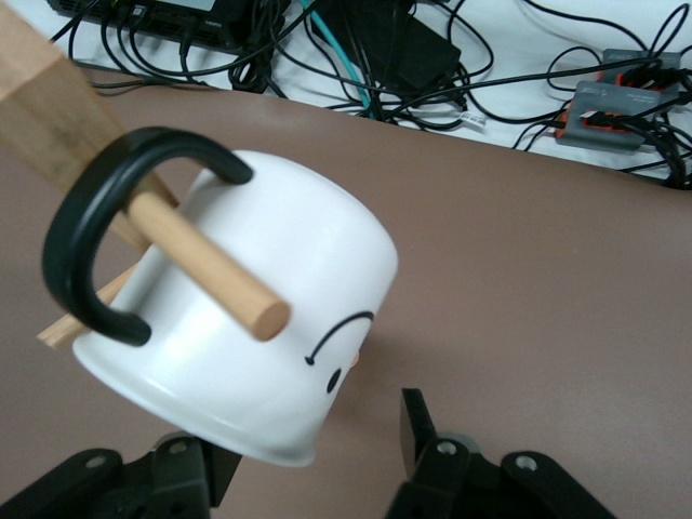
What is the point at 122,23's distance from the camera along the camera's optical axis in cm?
51.9

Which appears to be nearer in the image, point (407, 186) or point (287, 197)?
point (287, 197)

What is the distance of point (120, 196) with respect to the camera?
9.9 cm

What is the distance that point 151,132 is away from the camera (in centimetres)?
10.4

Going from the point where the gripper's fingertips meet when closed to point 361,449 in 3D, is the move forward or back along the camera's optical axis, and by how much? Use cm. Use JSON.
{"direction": "forward", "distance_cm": 22.0}

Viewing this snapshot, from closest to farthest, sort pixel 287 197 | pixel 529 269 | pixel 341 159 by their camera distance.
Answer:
1. pixel 287 197
2. pixel 529 269
3. pixel 341 159

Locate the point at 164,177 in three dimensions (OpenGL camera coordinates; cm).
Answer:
(-20.7, 9.7, -46.7)

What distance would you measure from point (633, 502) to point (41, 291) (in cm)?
60.1

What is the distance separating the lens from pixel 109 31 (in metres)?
0.535

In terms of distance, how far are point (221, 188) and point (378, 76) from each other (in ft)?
1.415

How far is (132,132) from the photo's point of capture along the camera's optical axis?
0.105m

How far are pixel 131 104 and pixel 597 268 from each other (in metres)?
0.564

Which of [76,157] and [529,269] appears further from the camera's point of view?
[529,269]

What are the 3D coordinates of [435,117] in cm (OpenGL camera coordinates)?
(10.5, 17.9, -51.0)

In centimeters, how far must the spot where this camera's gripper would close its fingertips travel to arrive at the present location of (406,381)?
25.5

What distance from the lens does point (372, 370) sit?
40.8 centimetres

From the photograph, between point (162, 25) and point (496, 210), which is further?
point (162, 25)

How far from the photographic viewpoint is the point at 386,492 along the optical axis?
37.4cm

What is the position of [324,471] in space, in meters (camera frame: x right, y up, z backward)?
(-0.022, -0.188, -0.377)

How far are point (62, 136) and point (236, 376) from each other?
7.6 centimetres

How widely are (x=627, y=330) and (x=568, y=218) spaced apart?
0.132 m

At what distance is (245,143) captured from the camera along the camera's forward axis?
48.3 centimetres

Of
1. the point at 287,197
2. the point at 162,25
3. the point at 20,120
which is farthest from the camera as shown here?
the point at 162,25

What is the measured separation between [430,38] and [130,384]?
1.728 feet

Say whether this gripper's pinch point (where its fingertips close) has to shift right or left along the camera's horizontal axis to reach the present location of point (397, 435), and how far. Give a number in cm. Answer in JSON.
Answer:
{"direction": "right", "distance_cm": 5.5}

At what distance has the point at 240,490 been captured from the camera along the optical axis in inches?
14.55

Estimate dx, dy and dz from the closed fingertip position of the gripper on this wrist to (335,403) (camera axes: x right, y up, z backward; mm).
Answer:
(-3, -70, -233)
